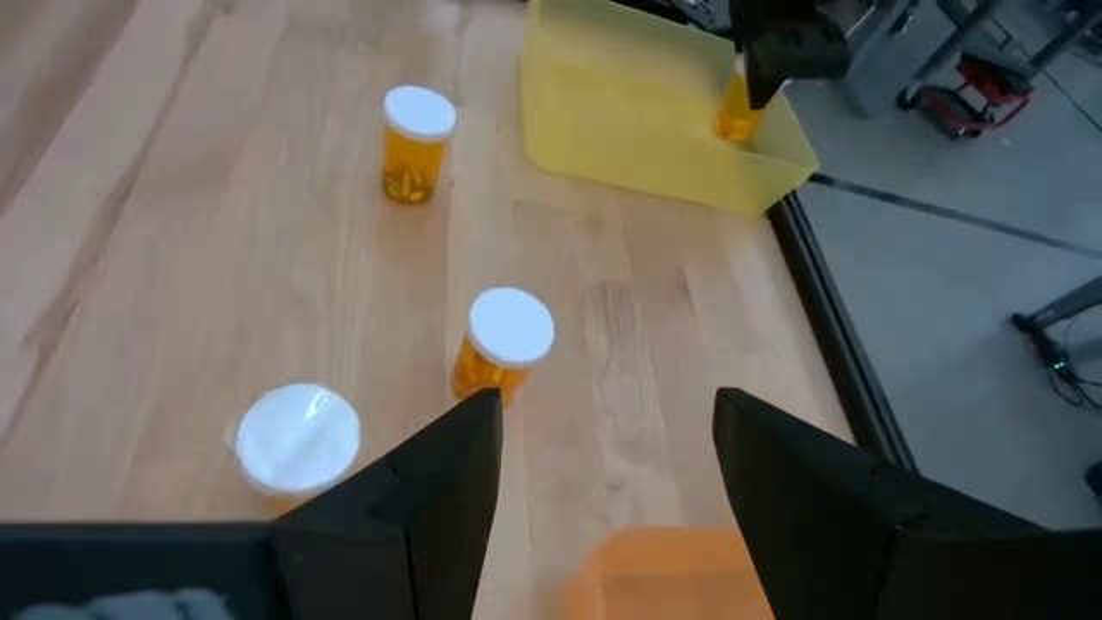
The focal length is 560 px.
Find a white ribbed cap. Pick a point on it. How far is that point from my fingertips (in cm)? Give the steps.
Where the fingertips would meet: at (606, 408), depth ≈ 10.9 cm
White ribbed cap: at (297, 445), depth ≈ 21.5 cm
Forward = object depth − fingertip depth = 21.5 − 10.9 = 10.6 cm
Right of the fingertips ≈ -10.9 cm
Down from the fingertips ≈ 3.3 cm
Straight-line distance = √(forward² + right² + down²) = √(10.6² + (-10.9)² + 3.3²) = 15.6 cm
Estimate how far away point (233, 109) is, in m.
0.383
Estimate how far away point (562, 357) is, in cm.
35.9
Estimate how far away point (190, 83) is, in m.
0.383
